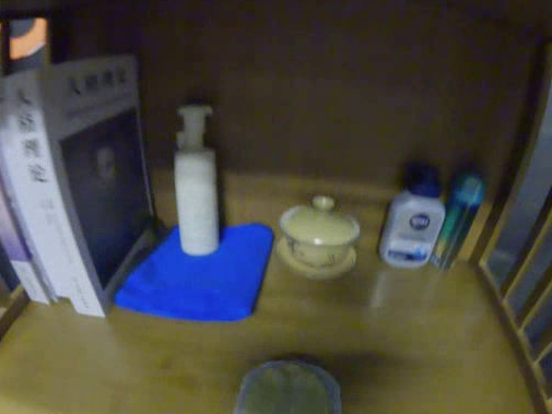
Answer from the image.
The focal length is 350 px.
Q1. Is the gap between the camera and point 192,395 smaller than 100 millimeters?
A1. no

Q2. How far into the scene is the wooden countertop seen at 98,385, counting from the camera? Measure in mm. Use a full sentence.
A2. In camera coordinates, the wooden countertop seen at 98,385 has a depth of 225 millimeters.

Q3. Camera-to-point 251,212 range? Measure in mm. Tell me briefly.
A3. The camera depth at point 251,212 is 427 millimeters.

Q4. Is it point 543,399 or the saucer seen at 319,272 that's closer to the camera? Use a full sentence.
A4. The nearer to the camera, of point 543,399 and the saucer seen at 319,272, is point 543,399.

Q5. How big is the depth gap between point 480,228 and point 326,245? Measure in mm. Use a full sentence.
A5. Along the optical axis, point 480,228 is offset behind point 326,245 by 51 millimeters.

